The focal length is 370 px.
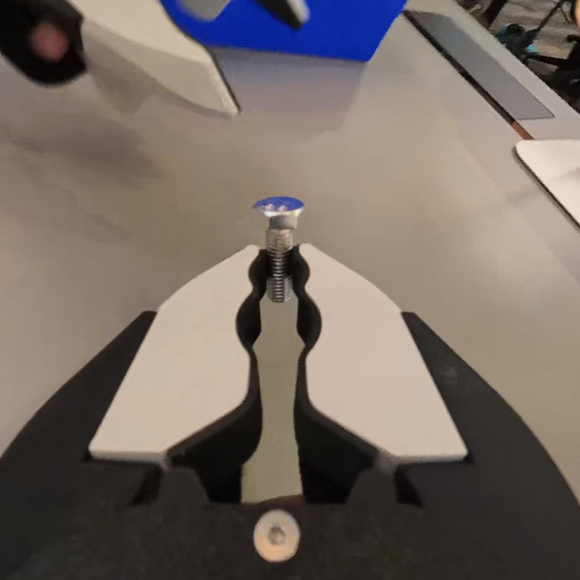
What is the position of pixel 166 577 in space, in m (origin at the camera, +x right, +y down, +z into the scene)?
(-0.015, 0.035, 0.046)

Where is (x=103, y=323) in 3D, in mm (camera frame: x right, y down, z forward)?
(-96, 17, 189)

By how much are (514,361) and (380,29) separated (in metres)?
0.36

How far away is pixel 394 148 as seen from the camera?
0.35 metres

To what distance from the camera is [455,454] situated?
0.07 metres

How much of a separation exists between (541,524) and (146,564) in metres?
0.06

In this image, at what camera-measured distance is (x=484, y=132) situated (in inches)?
16.61

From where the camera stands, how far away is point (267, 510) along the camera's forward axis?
0.174ft

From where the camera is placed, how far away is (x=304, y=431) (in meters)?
0.07

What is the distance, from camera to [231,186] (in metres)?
0.26

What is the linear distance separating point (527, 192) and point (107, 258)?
39.3cm

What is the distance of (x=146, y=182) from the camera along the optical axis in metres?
0.24

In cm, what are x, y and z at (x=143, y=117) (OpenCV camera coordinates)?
(-11.1, -13.0, 27.3)

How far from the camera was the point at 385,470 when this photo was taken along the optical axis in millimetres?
64

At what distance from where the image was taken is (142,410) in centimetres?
7.0

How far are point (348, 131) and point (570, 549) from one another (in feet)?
1.13
